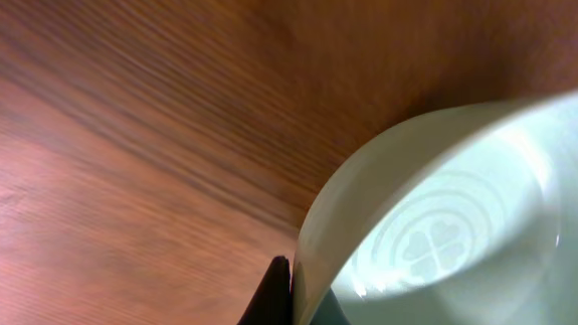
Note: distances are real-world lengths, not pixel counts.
1. So how far is the point at (x=125, y=52) from the point at (x=577, y=86)? Tell me briefly.
Just about 16.2 cm.
2. I'm wondering how far the point at (x=215, y=183) is from the point at (x=353, y=16). Tell me briefly.
Around 7.5 cm, point to point.
3. Please determine how far apart the point at (x=413, y=26) and the point at (x=115, y=149) are. Tell me briefly.
Around 11.1 cm, point to point.
4. Please report the distance between the lens and the point at (x=383, y=186). Answer in a sentence.
The depth is 11.2 cm.
5. What depth does the camera see the point at (x=413, y=26) at? Tell me briefly.
Somewhere near 10.9 cm.
6. I'd like the distance from the camera to the point at (x=577, y=86). Tell me briefly.
11.8 cm, roughly.
7. Are the camera and the point at (x=215, y=183) less than 5 cm apart? (yes/no)
No
